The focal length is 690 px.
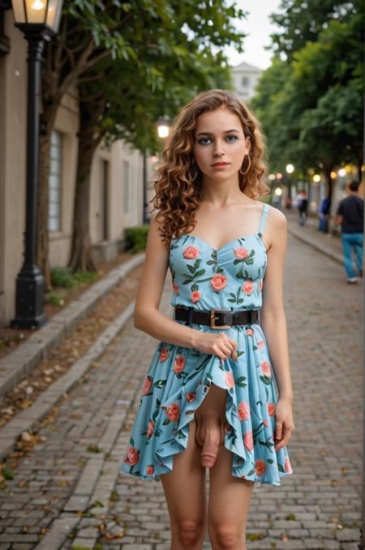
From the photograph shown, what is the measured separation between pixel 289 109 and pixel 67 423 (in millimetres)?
22169

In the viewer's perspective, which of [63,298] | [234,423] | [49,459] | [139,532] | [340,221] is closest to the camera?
[234,423]

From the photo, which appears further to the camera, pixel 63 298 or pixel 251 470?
pixel 63 298

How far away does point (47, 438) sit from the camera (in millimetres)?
5371

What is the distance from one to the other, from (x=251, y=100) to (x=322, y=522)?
53.6 meters

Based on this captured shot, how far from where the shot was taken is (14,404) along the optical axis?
6066 mm

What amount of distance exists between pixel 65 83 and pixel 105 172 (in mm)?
10132

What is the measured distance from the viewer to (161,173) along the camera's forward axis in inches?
105

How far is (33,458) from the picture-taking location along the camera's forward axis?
4926mm

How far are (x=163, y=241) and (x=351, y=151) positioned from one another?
23273 mm

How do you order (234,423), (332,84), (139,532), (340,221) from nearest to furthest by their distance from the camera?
(234,423)
(139,532)
(340,221)
(332,84)

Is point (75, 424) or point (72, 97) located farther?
point (72, 97)

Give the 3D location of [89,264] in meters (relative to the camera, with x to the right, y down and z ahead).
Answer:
(-2.07, -0.23, 15.32)

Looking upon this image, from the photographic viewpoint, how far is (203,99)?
99.2 inches

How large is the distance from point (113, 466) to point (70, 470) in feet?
0.97

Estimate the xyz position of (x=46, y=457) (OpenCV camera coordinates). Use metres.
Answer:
(-0.98, 1.32, 4.96)

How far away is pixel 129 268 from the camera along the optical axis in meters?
17.3

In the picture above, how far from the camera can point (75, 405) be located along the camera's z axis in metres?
6.29

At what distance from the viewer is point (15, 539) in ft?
12.2

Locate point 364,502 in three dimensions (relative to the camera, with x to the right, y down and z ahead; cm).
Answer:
(67, 83, 251)

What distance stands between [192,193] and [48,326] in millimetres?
6493

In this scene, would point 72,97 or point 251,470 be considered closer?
point 251,470

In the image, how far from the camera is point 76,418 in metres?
5.91
